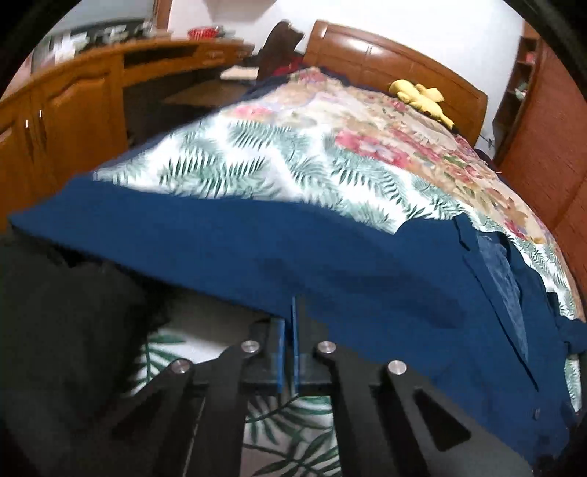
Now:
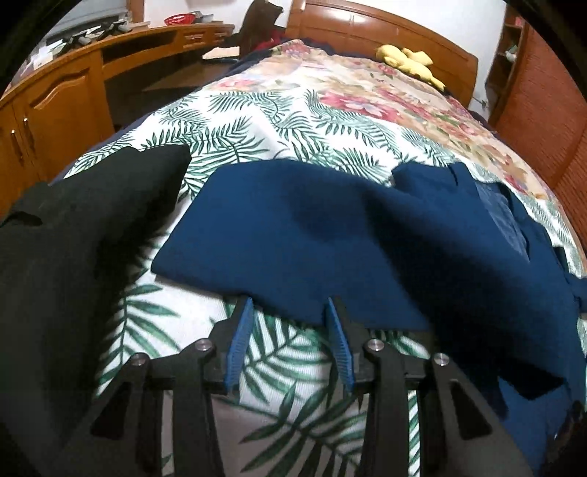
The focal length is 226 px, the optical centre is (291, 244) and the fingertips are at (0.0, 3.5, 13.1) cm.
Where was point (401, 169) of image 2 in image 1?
[408, 225]
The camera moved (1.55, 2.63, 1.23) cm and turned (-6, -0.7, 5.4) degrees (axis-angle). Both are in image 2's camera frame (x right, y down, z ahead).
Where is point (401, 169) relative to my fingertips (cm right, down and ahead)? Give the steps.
In image 1: (408, 225)
Lens distortion: too large to triangulate
Estimated depth ≈ 23.3 cm
Right of the camera ≈ 13.0 cm
Down from the camera ≈ -8.8 cm
Offset = (right, down, depth) - fingertips = (13.0, -8.8, 23.3) - (0.0, 3.5, 13.1) = (13.0, -12.3, 10.2) cm
Is that point where the fingertips would close? no
